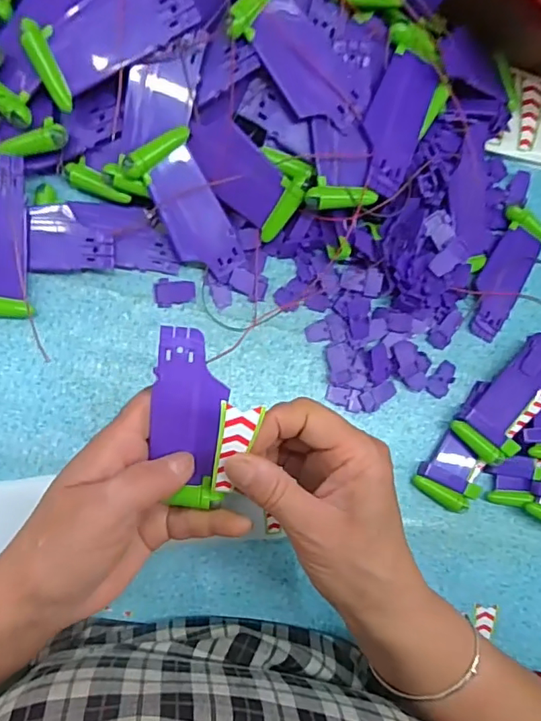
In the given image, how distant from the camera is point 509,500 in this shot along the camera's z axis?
37.4cm

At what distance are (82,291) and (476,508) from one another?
31.2 cm

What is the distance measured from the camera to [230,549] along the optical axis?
1.100ft

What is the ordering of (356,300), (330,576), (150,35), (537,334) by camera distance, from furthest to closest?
(537,334)
(356,300)
(150,35)
(330,576)

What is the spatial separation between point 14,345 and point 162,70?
0.180 m

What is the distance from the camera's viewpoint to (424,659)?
240mm

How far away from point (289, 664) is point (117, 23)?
369 mm

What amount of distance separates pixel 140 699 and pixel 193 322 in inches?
8.79

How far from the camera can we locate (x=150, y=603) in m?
0.317

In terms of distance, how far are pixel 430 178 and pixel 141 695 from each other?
33.5 centimetres

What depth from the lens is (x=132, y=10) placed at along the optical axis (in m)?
0.304

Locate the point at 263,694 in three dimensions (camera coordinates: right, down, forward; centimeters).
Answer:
(-0.3, 16.1, 22.6)

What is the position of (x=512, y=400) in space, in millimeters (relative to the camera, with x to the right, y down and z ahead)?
(168, 32, 376)

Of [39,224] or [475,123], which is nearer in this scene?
[39,224]

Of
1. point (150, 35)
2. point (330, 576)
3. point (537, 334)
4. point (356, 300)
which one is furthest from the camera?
point (537, 334)

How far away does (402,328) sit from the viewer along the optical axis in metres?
0.367

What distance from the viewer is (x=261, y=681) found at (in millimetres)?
242

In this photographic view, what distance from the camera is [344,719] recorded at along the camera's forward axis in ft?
0.733

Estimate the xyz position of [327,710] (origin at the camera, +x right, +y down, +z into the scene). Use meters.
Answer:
(0.028, 0.169, 0.227)

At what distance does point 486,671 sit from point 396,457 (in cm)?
14.4

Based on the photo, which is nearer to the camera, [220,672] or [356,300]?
[220,672]

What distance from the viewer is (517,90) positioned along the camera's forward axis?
0.406m

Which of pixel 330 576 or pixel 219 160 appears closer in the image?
pixel 330 576
